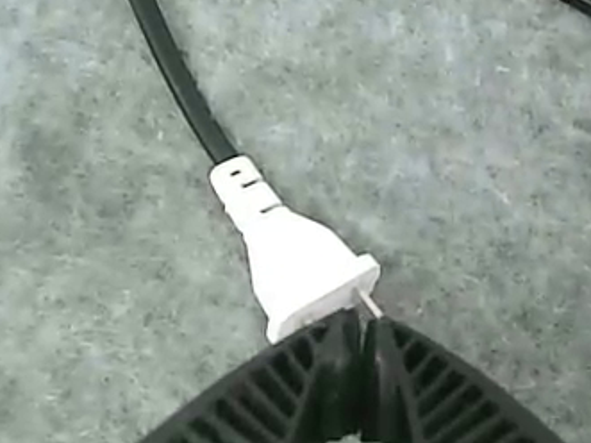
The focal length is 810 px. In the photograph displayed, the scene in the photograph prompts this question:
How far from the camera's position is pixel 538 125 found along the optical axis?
0.592 ft

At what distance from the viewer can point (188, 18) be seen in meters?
0.184

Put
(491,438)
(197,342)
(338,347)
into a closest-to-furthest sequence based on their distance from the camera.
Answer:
(491,438) → (338,347) → (197,342)

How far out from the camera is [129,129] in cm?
17.8

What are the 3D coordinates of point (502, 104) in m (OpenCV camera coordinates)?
(0.047, -0.027, 0.181)

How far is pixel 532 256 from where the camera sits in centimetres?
17.3

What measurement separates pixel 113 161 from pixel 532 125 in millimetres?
93

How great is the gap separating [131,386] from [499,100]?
10.0 centimetres

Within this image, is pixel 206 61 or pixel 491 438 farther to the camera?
pixel 206 61

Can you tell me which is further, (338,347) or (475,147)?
(475,147)

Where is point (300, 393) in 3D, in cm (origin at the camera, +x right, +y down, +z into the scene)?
(0.1, 2.4, 11.6)

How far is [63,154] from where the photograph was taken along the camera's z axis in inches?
6.97

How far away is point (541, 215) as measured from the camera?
0.176 meters

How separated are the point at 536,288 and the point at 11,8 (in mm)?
129

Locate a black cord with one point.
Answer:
(293,265)

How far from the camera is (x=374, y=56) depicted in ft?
0.601

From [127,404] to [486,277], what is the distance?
7.8 cm

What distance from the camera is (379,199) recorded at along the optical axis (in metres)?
0.176
